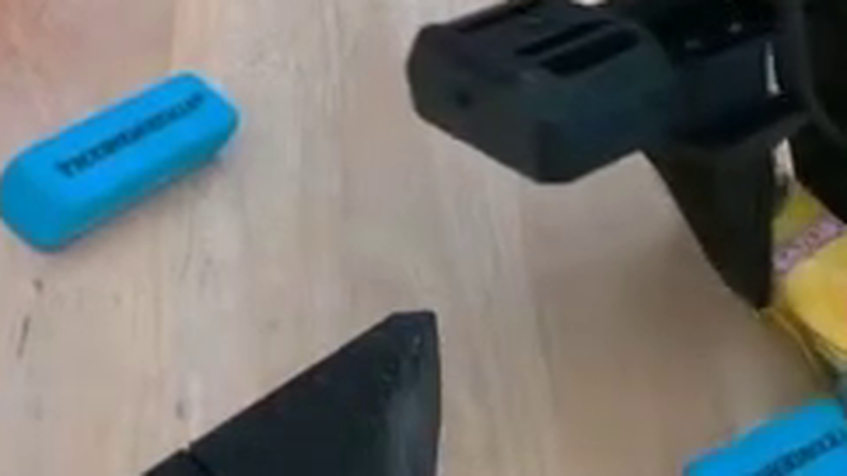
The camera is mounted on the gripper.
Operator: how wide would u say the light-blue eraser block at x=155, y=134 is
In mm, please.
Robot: 23
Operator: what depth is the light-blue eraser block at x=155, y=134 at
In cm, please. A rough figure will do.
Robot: 27
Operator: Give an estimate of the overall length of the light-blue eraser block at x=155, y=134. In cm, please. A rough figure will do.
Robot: 6
